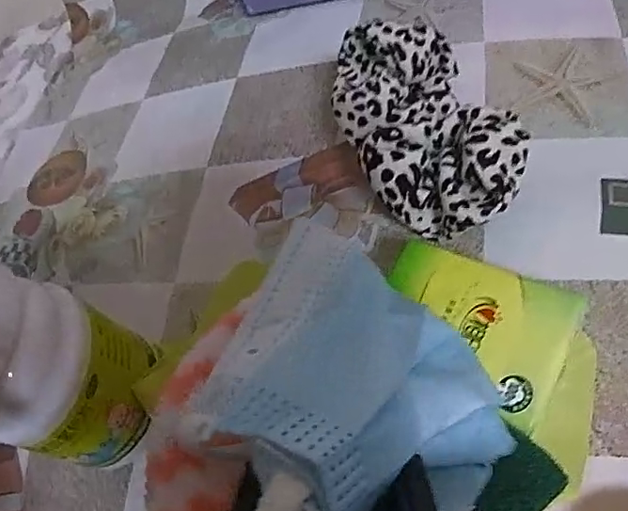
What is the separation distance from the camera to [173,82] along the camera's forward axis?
1.090 ft

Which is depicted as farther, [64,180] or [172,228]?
[64,180]

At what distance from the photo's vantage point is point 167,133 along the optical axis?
1.014 feet

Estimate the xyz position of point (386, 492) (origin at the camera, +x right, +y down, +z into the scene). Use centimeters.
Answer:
(1.4, 4.5, 10.2)

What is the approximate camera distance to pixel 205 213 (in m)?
0.268

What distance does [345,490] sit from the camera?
0.311 feet

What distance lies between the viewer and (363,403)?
4.17 inches

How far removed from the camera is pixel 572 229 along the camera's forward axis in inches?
7.75

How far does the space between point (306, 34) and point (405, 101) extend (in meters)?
0.123

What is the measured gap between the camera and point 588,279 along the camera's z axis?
0.609 ft

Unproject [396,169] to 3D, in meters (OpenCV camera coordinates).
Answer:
(0.029, -0.031, 0.203)

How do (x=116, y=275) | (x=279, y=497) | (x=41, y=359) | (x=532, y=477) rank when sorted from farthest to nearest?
1. (x=116, y=275)
2. (x=41, y=359)
3. (x=532, y=477)
4. (x=279, y=497)

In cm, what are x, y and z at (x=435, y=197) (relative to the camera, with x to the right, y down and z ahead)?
(4.3, -2.1, 20.2)

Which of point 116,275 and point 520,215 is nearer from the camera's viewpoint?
point 520,215

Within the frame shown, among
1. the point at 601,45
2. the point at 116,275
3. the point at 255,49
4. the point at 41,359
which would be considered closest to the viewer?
the point at 41,359

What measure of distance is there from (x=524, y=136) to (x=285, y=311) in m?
0.122

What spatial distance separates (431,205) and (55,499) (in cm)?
20.3

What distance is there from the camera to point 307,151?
0.860 ft

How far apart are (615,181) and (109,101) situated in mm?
300

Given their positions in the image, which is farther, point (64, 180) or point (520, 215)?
point (64, 180)

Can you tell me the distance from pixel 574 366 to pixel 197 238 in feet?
0.559

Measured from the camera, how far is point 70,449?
18.3 cm

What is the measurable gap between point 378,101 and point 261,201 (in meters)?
0.077
